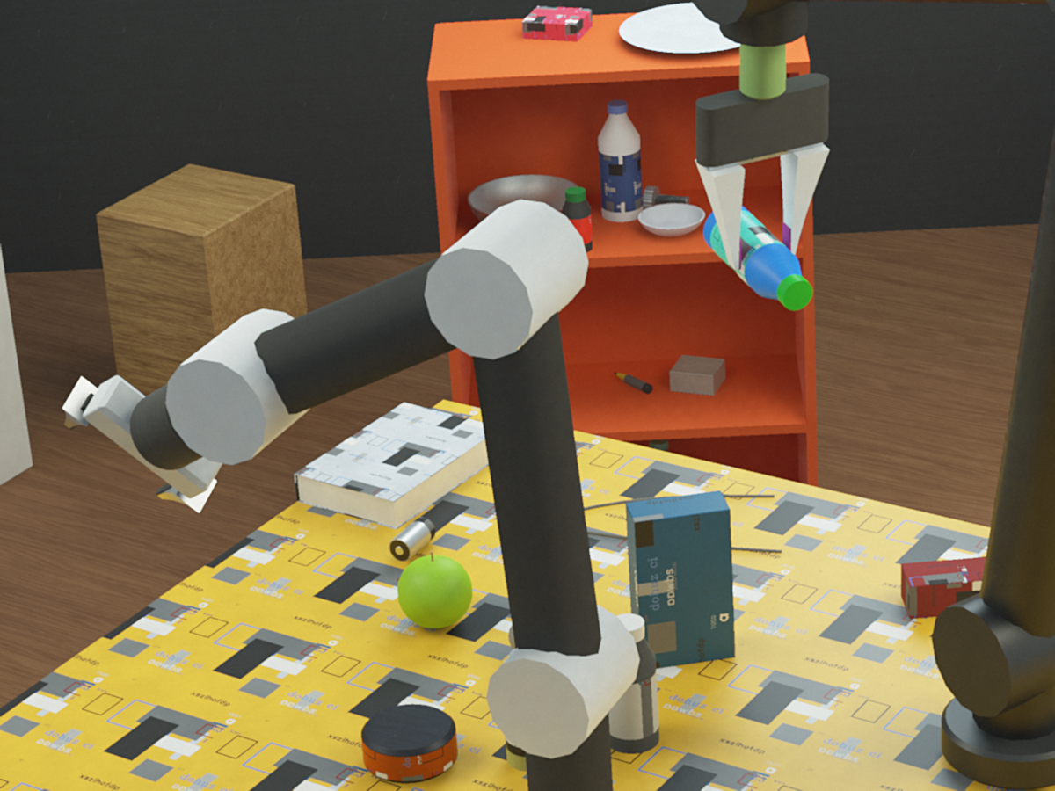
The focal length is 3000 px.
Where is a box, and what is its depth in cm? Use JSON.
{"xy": [682, 576], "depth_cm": 277.1}
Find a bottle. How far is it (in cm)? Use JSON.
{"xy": [763, 262], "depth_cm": 271.7}
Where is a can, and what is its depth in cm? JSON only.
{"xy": [409, 743], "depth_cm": 265.2}
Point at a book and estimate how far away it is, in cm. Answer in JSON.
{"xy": [395, 466], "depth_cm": 314.5}
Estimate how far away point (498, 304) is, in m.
2.246
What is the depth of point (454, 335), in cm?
227.6
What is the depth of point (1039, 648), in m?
2.545
